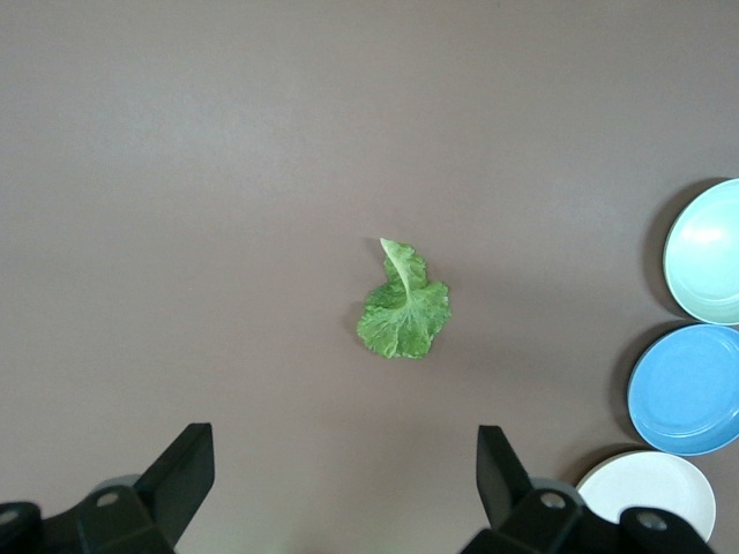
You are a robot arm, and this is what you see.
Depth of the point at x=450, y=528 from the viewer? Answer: 67.6cm
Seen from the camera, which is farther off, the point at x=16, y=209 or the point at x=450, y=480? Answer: the point at x=450, y=480
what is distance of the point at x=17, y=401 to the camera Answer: 61.2cm
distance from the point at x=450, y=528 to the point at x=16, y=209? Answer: 74.8cm
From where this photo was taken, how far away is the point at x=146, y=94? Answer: 54.8cm
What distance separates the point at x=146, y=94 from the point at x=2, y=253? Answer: 28.0cm
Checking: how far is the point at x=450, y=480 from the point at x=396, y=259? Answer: 34.7cm
